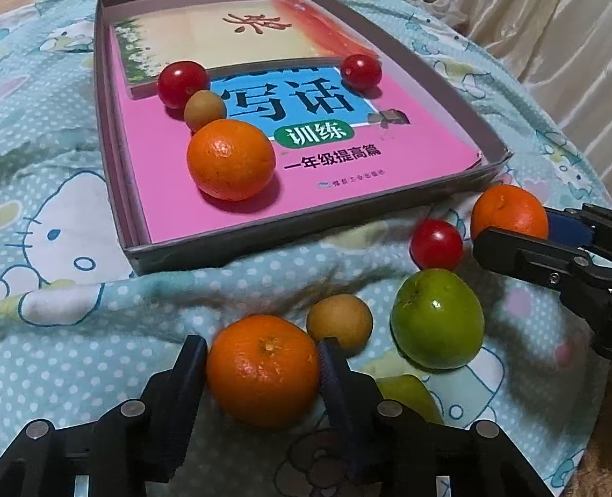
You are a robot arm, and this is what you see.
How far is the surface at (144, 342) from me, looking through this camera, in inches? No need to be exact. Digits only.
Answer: 4
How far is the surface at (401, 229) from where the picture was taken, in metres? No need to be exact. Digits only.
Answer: 0.16
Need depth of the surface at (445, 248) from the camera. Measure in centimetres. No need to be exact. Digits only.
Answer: 16
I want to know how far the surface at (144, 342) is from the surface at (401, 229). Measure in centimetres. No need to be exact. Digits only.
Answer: 12
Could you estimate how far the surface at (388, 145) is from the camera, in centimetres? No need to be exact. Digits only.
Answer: 20
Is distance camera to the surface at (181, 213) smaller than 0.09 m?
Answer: no
